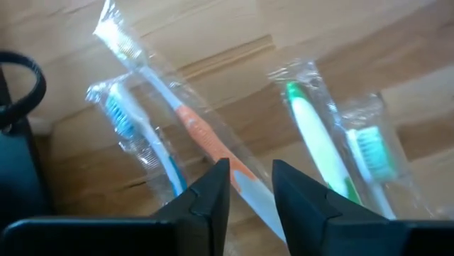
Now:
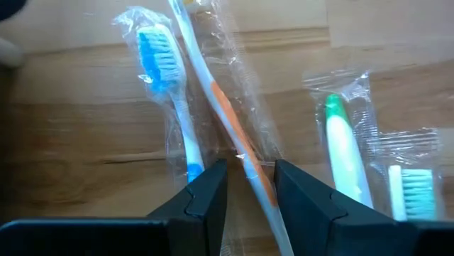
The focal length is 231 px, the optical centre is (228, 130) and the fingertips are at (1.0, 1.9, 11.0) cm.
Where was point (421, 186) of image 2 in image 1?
[372, 142]
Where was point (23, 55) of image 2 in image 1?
[51, 124]
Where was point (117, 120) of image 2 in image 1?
[126, 153]
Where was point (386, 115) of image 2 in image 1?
[337, 89]
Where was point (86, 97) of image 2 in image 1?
[101, 143]
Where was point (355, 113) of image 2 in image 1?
[312, 92]
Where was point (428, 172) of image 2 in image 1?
[375, 129]
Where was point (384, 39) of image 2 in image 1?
[318, 29]
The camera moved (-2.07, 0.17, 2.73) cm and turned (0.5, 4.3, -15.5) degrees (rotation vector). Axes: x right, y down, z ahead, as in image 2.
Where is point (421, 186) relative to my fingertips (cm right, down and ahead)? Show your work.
Match in image 1: (372, 142)
Lens distortion: small
Corrected for the turn = (372, 142) rotated by (-0.5, -4.3, 15.5) degrees = (341, 178)
Disparity in x = 341 - 421 = -80 px
Pixels from centre = 341 - 228 = 113 px
Depth = (focal length * move right - pixels from centre * move ahead) / disparity = (231 * (-2.07) - 113 * 2.73) / (-80) = (-478.17 - 308.49) / (-80) = -786.66 / (-80) = 9.8 cm
Right of the camera ~ 8.4 cm
Down from the camera ~ 2.4 cm
Offset = (right, down, depth) - fingertips = (8.4, 2.4, 9.8) - (1.0, 1.9, 11.0) = (7.4, 0.5, -1.2) cm
Between the fingers? no
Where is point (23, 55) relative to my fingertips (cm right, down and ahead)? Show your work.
Match in image 1: (51, 124)
Lens distortion: small
Corrected for the turn = (51, 124) rotated by (-0.5, -4.3, 15.5) degrees = (31, 73)
Disparity in y = 73 - 55 = 18 px
Pixels from centre = 73 - 130 = -57 px
Depth = (focal length * move down - pixels from centre * move ahead) / disparity = (231 * 0.17 - (-57) * 2.73) / 18 = (39.27 - (-155.61)) / 18 = 194.88 / 18 = 10.8 cm
Right of the camera = (x - centre x) * depth / focal length = (23 - 228) * 10.8 / 231 = -9.6 cm
Down from the camera = (y - centre y) * depth / focal length = (55 - 130) * 10.8 / 231 = -3.5 cm
Offset = (right, down, depth) - fingertips = (-9.6, -3.5, 10.8) - (1.0, 1.9, 11.0) = (-10.6, -5.4, -0.2) cm
Between the fingers? no
